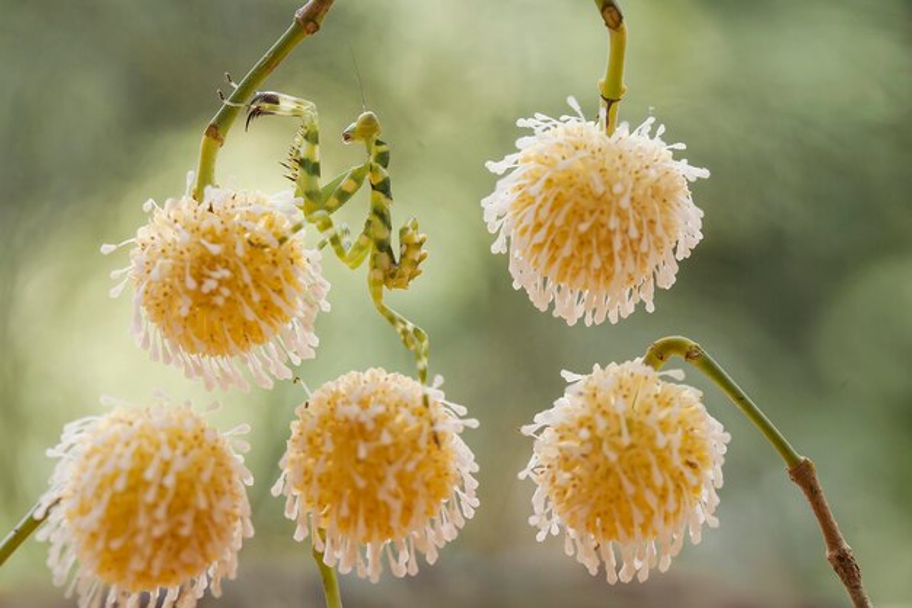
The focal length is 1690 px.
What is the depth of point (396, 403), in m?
0.18
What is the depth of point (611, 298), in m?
0.19
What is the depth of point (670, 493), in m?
0.18
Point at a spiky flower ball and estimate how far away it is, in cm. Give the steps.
Location: (592, 215)
Opposite edges: (496, 188), (697, 241)
Apparent size = √((697 - 496)² + (241 - 188)²) = 208 px
Actual size ≈ 2.3 cm
Depth = focal length × actual size / apparent size = 1690 × 2.3 / 208 = 18.7 cm
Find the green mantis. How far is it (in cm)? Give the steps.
Location: (341, 194)
Opposite edges: (289, 95), (426, 381)
Apparent size = √((426 - 289)² + (381 - 95)²) = 317 px
Actual size ≈ 3.8 cm
Depth = focal length × actual size / apparent size = 1690 × 3.8 / 317 = 20.3 cm
